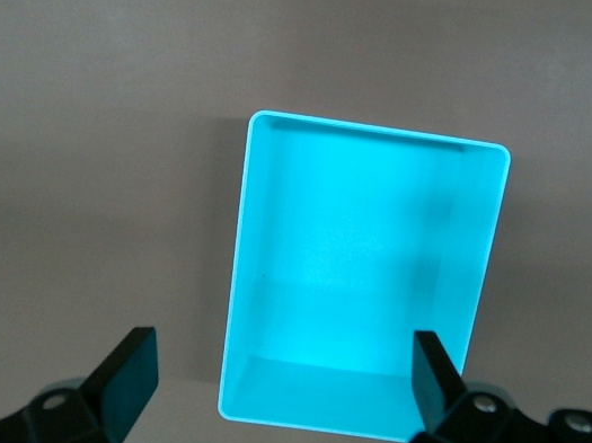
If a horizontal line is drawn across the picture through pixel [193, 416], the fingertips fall above it.
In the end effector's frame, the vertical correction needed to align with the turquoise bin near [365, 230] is 3.5 cm down.
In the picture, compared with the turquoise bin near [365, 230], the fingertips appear lower.
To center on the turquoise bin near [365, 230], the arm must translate right.
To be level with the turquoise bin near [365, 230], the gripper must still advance 33.2 cm.
